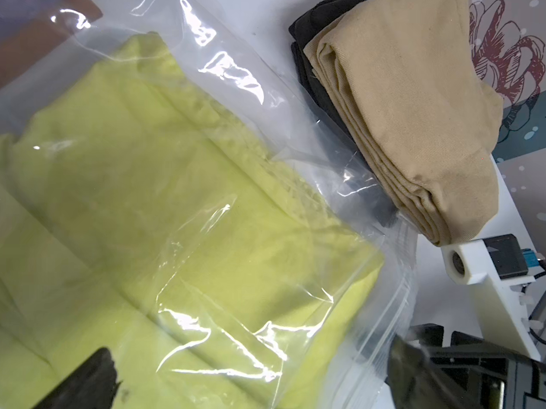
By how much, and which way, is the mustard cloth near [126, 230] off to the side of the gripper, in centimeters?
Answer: left 7.5
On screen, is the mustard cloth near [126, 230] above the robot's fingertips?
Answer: yes
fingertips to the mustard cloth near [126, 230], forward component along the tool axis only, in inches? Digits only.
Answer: 3.3
